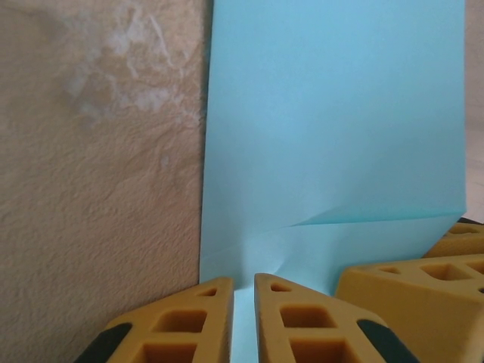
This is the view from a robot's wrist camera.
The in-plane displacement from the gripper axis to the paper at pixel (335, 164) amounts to 3.3 centimeters to the right and 3.1 centimeters up.
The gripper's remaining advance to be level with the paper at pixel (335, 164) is 2.8 centimeters.
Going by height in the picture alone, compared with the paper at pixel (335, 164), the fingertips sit lower.
